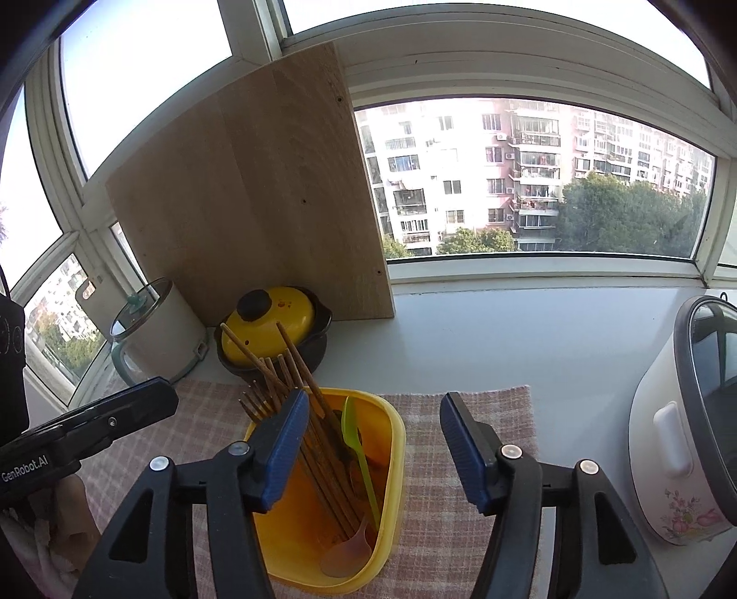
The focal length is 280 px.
Say the depth of point (470, 457). In meters, please.
From where the picture was taken, point (470, 457) is about 0.077 m away.
Say the depth of point (579, 263). In meters, please.
From where the picture was taken, point (579, 263) is about 0.418 m away.
Say the depth of point (588, 160). In meters, please.
From where the picture was taken, point (588, 160) is about 0.303 m away.
Say the depth of point (468, 142). In meters, please.
From where the picture was taken, point (468, 142) is about 0.346 m away.
